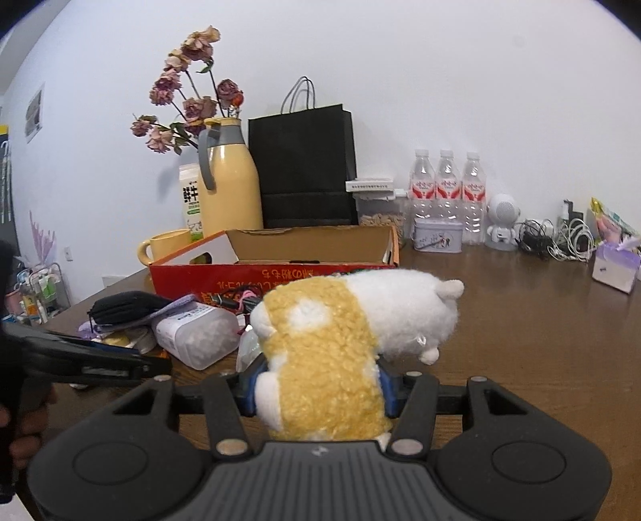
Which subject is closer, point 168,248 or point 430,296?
point 430,296

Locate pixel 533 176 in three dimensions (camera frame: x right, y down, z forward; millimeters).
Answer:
(542, -286, 578)

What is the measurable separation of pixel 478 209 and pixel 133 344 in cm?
71.2

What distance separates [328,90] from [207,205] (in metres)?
0.43

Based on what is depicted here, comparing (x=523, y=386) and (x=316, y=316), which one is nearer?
(x=316, y=316)

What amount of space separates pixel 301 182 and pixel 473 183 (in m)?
0.40

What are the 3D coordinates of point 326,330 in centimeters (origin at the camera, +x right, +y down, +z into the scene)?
(0.2, 1.7, 11.7)

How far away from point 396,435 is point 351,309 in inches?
2.84

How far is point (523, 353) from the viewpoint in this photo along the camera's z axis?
0.807ft

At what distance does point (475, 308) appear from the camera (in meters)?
0.35

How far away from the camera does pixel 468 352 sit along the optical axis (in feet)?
0.86

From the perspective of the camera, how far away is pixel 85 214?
1079 mm

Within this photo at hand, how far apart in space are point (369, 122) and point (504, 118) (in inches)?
13.92

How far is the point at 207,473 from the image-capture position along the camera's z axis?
1.84 inches

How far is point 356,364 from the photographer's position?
10.6cm

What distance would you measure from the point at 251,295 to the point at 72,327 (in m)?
0.34

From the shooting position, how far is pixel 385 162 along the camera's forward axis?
0.69 meters

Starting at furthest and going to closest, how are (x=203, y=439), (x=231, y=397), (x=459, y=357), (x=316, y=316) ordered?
1. (x=459, y=357)
2. (x=203, y=439)
3. (x=316, y=316)
4. (x=231, y=397)

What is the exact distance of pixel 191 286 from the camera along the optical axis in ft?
1.20

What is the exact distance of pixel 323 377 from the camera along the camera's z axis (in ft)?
0.33

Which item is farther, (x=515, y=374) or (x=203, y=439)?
(x=515, y=374)

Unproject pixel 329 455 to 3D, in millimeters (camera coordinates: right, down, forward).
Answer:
(2, 34, 54)

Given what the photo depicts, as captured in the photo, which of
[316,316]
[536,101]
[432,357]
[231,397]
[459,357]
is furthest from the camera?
[536,101]
